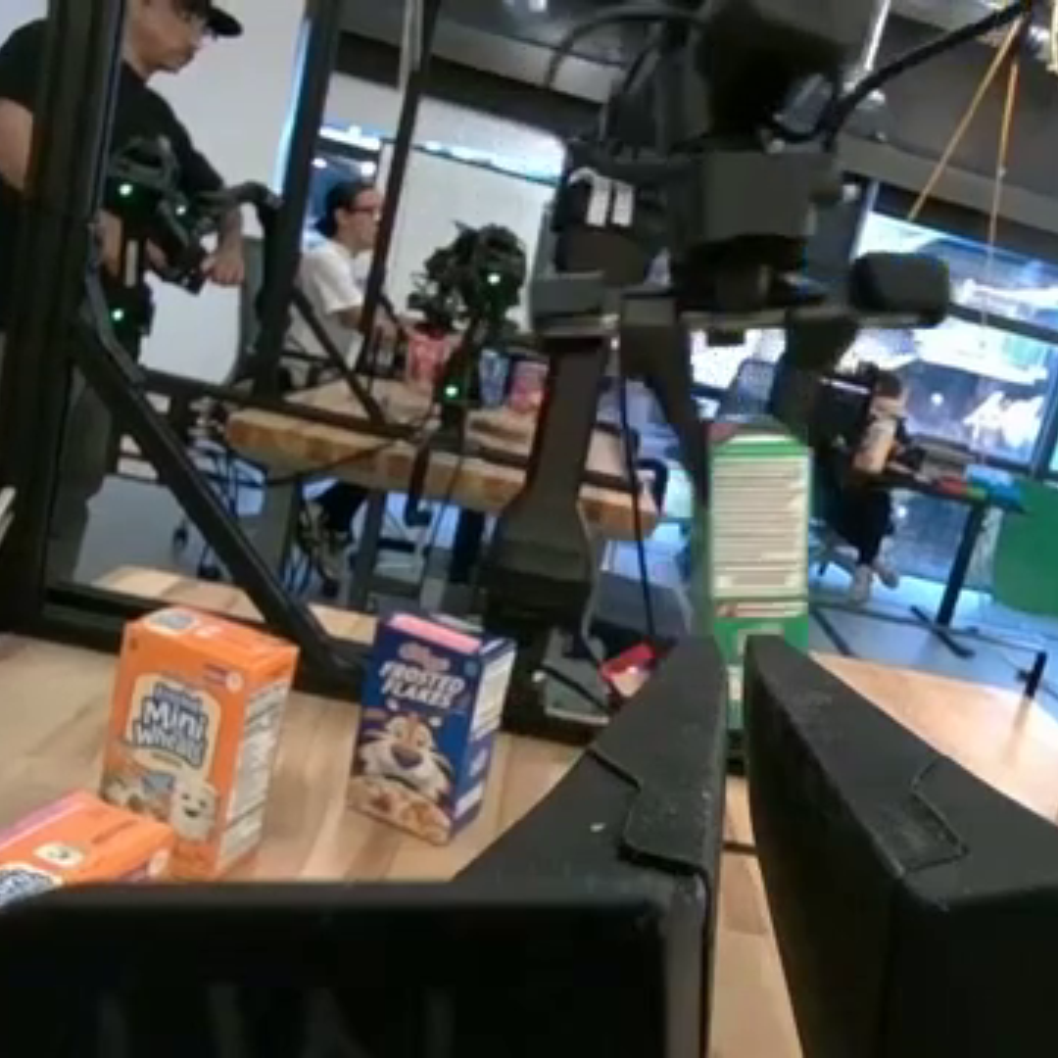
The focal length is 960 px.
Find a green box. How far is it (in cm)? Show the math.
Location: (756, 518)
Edge pixels: (697, 574), (805, 577)
Size in the image = √((805 − 697)² + (577 − 574)²) = 108 px
True size ≈ 4.6 cm
Distance from the camera = focal length × true size / size in the image = 960 × 4.6 / 108 = 40.9 cm
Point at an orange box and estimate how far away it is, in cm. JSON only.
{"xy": [74, 841], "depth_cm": 29.8}
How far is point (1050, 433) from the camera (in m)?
4.93
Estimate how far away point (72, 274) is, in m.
0.65
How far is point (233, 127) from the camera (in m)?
3.97
